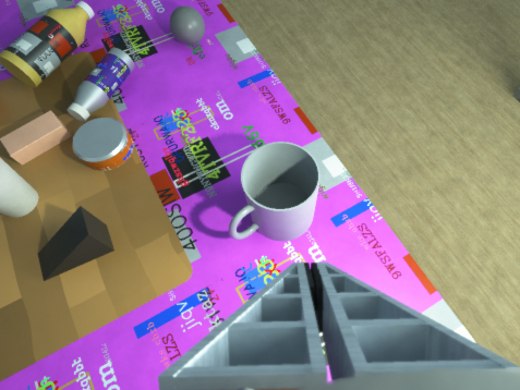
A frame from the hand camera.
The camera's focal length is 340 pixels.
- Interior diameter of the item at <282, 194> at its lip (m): 0.094
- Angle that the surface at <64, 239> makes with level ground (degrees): 34
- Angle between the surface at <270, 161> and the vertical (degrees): 0
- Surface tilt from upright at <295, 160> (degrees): 0
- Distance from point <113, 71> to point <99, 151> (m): 0.163
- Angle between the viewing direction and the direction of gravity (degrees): 27
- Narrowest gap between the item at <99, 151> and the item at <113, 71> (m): 0.020
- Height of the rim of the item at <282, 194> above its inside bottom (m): 0.105
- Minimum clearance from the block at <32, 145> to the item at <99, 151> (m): 0.031
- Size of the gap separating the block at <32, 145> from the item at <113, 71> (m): 0.020
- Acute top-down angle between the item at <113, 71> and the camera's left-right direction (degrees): 65
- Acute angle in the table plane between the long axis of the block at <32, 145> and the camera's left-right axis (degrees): 39
